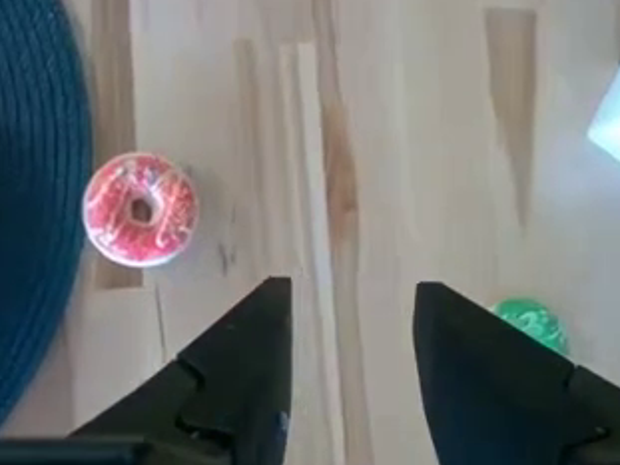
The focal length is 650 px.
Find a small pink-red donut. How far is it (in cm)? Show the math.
Location: (140, 196)
Edges: (140, 152), (140, 266)
Size in the image = 266 - 152 = 114 px
Physical size ≈ 5.0 cm
Distance = focal length × physical size / size in the image = 650 × 5.0 / 114 = 28.5 cm
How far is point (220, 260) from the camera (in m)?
0.303
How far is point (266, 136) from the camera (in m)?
0.315
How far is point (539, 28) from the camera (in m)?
0.359
